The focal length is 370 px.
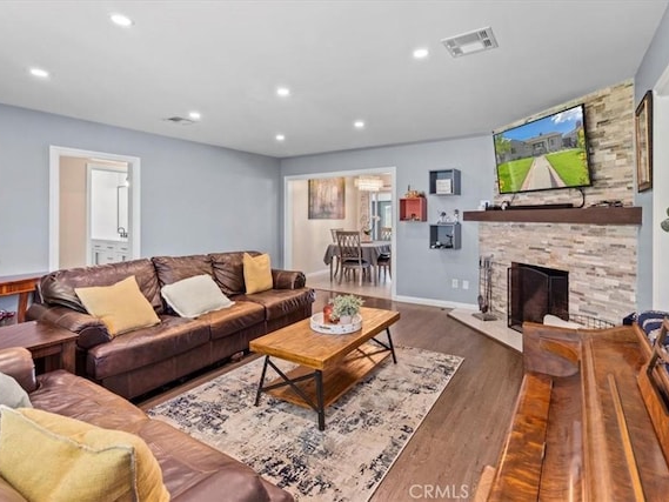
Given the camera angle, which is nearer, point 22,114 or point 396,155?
point 22,114

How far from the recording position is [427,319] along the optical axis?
4.81 metres

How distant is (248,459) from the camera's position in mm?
2031

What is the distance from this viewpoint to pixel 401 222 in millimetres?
5864

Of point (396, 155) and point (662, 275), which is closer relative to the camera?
point (662, 275)

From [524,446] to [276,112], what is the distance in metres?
3.94

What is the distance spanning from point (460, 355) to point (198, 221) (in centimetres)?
434

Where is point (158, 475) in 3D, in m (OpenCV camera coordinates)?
(-0.42, 0.53, 0.87)

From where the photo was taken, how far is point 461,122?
4.48 meters

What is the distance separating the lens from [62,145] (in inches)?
170

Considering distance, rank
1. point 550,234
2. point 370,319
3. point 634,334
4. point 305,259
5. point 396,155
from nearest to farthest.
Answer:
point 634,334 → point 370,319 → point 550,234 → point 396,155 → point 305,259

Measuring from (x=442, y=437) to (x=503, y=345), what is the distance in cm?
186

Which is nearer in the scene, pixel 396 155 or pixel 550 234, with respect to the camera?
pixel 550 234

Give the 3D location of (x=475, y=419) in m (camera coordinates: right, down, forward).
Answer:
(0.93, 1.10, 2.38)

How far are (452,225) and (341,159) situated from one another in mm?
2302

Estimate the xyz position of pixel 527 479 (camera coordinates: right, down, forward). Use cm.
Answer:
(47, 55, 87)

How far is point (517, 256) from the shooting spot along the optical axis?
4.25 metres

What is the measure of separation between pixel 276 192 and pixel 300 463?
19.1 ft

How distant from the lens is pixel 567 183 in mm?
3621

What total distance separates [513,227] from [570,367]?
3.12 m

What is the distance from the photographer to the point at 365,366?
303 centimetres

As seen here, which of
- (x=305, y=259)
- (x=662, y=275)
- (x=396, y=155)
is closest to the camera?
(x=662, y=275)

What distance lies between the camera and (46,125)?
4.18 meters
